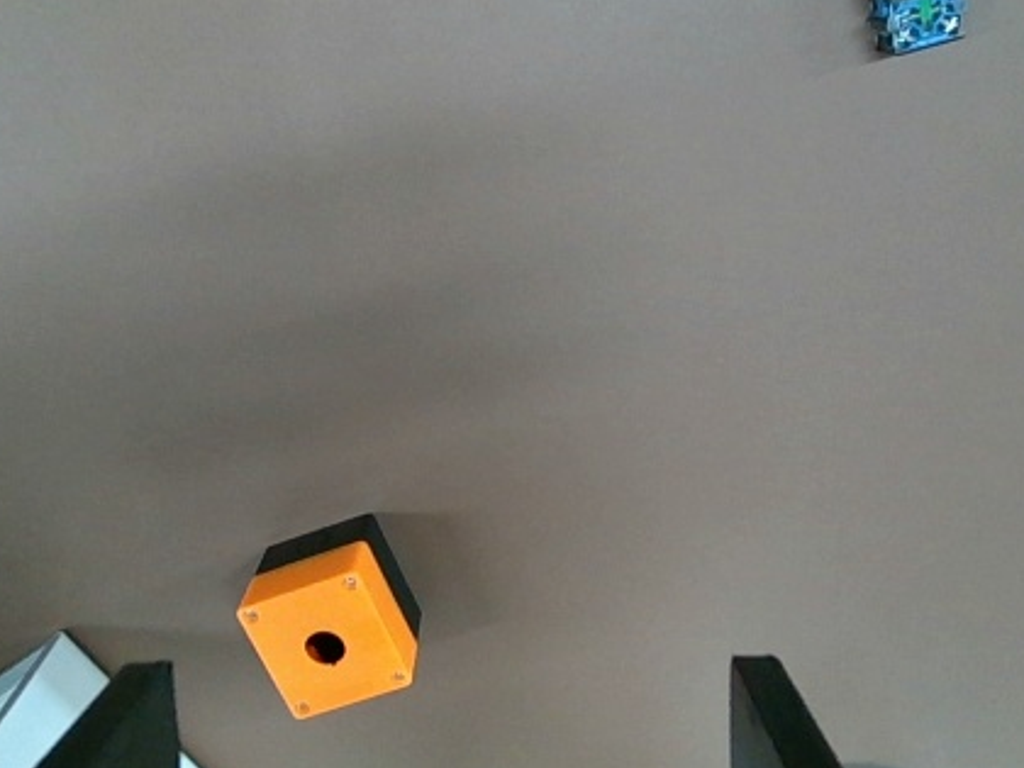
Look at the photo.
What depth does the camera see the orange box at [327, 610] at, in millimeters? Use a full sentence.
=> In this image, the depth of the orange box at [327, 610] is roughly 501 mm.
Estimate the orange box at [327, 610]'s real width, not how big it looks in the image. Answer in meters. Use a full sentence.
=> In reality, the orange box at [327, 610] is 0.091 m wide.
